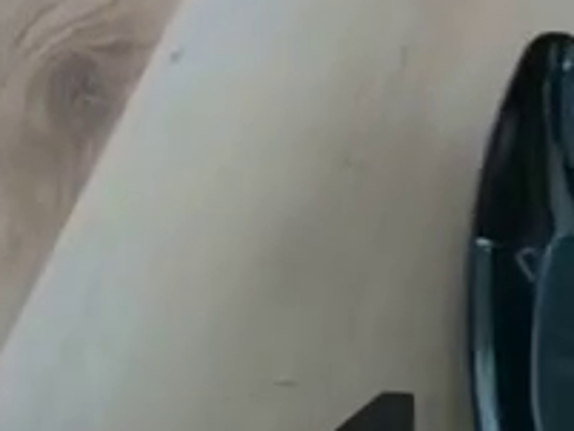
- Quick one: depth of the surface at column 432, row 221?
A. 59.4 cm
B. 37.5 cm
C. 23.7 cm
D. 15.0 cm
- D
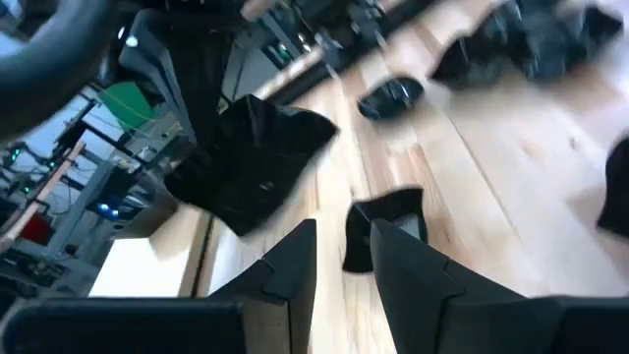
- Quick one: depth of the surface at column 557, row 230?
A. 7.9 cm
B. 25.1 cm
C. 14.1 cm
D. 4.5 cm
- B
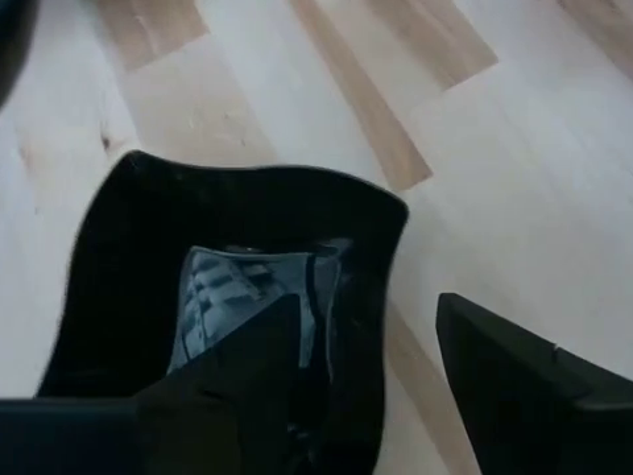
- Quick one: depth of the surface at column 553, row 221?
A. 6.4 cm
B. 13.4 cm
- B
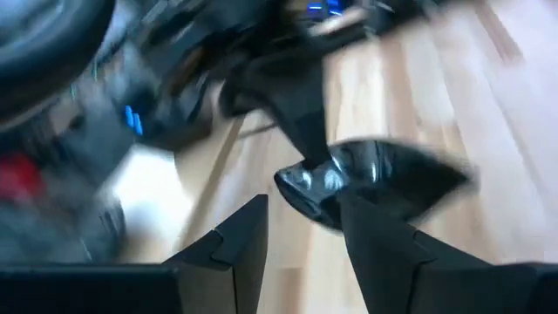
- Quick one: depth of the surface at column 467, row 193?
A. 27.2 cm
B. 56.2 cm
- A
